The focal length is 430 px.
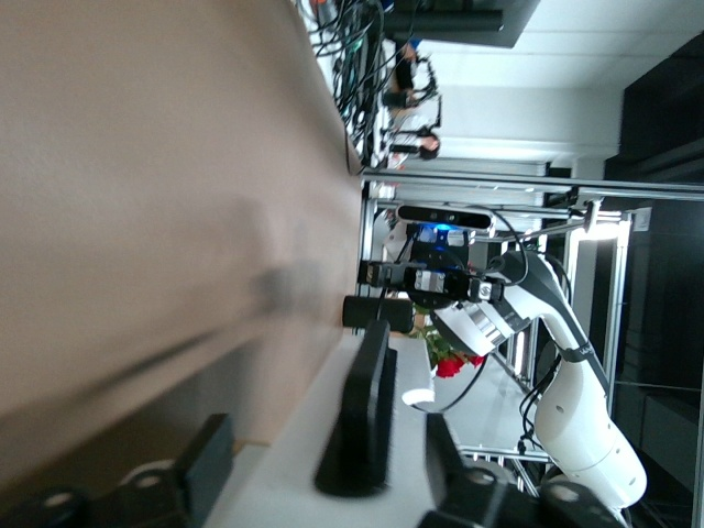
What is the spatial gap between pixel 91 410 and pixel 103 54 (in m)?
0.19

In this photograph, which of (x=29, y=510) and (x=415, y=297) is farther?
(x=415, y=297)

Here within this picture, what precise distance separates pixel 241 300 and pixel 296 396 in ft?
1.09

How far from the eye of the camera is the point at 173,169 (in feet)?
0.96

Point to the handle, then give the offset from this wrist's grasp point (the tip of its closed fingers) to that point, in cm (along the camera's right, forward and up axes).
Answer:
[366,414], offset (1.4, -1.4, 1.1)

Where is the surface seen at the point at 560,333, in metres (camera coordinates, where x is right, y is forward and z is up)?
(0.283, 0.587, -0.090)

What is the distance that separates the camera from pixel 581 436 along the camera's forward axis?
61.5 cm

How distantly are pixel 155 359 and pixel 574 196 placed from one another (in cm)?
135.2

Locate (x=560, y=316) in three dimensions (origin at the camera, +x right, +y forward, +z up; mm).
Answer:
(277, 573, -64)

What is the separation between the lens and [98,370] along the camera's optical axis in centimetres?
23.6

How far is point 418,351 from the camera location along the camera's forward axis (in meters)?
0.43

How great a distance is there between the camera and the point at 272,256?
1.759 feet

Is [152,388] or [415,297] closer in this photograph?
[152,388]

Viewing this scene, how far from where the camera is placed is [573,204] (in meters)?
1.34

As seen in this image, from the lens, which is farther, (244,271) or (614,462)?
(614,462)

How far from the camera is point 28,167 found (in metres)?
0.18

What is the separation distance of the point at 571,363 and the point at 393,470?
548 millimetres

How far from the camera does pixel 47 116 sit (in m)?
0.19
